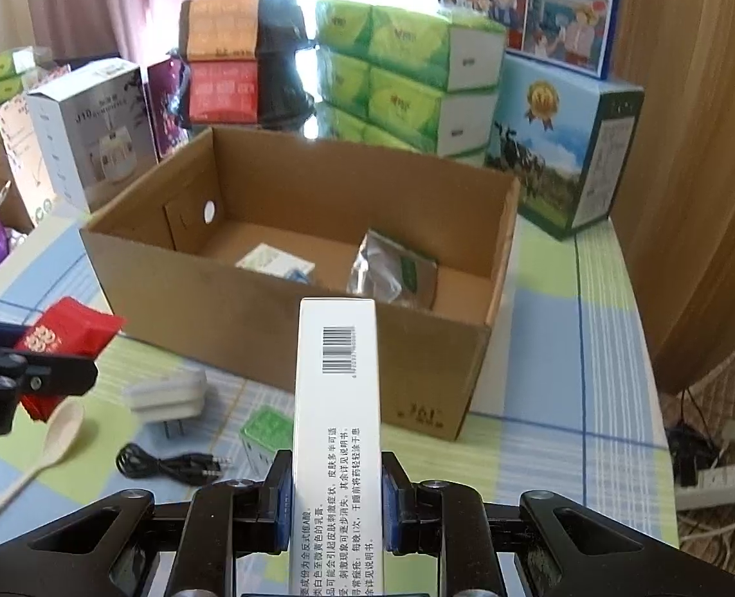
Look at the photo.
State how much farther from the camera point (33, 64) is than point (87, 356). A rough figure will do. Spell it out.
Ninety centimetres
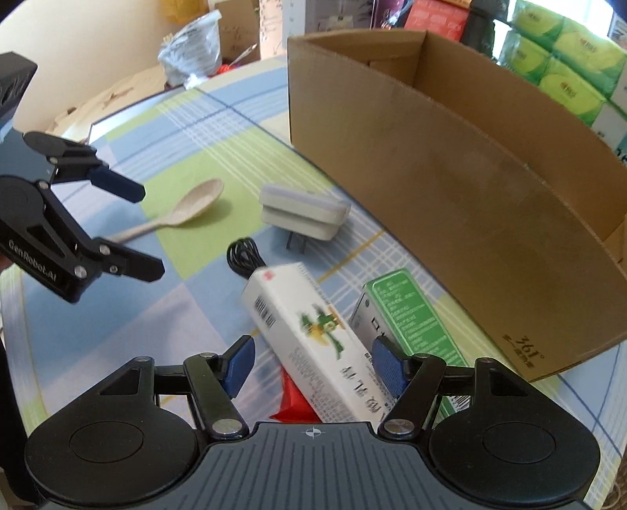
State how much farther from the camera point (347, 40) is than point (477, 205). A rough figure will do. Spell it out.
Seven centimetres
